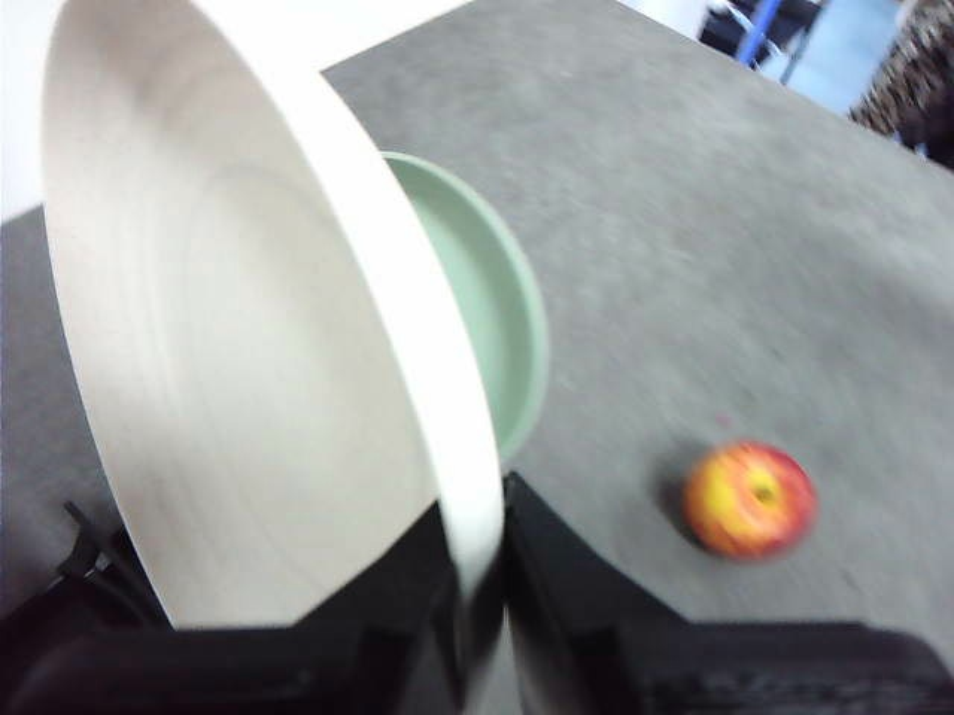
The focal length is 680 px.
### If the image were rotated a full 360 degrees, which side would the apple be on, left or right?
Right

### Pushing the apple leftward: does that bring it nearer the image centre?
Yes

